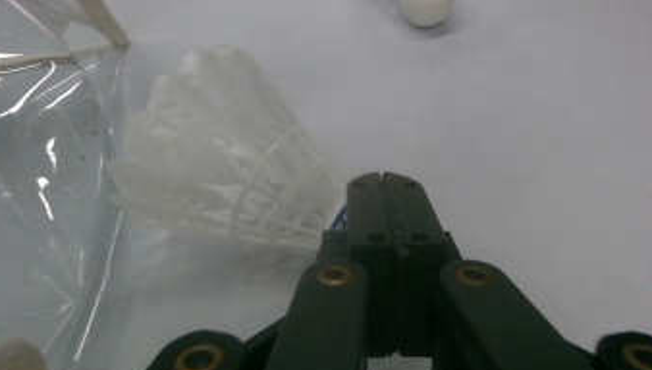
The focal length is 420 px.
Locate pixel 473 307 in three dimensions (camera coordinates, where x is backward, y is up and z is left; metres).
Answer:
(-0.062, -0.018, -0.022)

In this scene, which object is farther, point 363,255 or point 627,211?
point 627,211

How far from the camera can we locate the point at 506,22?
20.8 centimetres

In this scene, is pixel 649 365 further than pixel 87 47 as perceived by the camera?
No

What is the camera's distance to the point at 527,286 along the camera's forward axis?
0.405ft

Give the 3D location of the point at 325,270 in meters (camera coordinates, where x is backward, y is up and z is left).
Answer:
(-0.072, -0.015, 0.000)

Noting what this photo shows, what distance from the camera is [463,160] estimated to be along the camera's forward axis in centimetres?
15.6

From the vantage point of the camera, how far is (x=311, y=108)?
0.596 feet

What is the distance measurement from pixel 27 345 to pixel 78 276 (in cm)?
2.6

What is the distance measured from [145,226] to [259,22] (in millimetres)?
133

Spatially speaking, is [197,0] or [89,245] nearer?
[89,245]

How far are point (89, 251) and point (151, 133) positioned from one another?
0.08m

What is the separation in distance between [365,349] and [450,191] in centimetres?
9.9

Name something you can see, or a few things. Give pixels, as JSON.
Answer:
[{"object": "clear plastic bag", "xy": [6, 191]}]

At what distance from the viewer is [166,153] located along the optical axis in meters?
0.09

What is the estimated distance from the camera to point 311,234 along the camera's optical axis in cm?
10.6

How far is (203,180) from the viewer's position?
9.5 centimetres

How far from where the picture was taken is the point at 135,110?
192 mm
